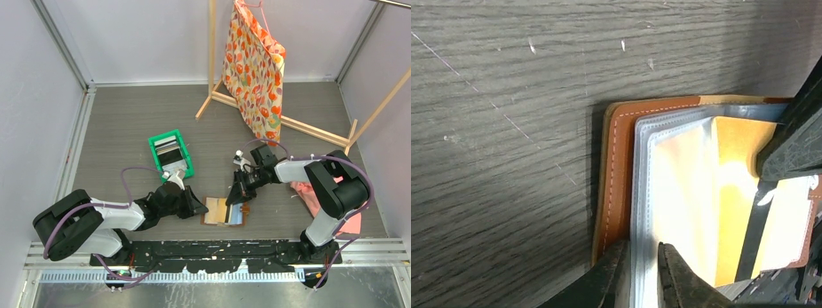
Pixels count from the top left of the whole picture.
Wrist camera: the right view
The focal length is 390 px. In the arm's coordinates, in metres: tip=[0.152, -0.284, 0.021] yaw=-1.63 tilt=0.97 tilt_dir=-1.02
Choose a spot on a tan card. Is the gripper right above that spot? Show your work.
Tan card: pixel (726, 201)
Where the gripper would land: (641, 249)
Error right in the image ≈ 0.052 m
Error up in the image ≈ 0.005 m
Image right, in the arm's axes = (cos(yaw), sin(yaw)) = (cos(-1.63), sin(-1.63)) = (-0.059, -0.998)
Image up, in the arm's axes = (-sin(yaw), cos(yaw)) = (0.998, -0.059)
Move = error right * image right + error up * image up = 0.052 * (-0.059, -0.998) + 0.005 * (0.998, -0.059) = (0.002, -0.052) m
Goal = tip + move = (0.152, -0.284) + (0.002, -0.052) = (0.154, -0.336) m
Length of the move = sqrt(0.002^2 + (-0.052)^2) = 0.052 m
Lined up (within 0.02 m)? 0.052 >= 0.02, so no
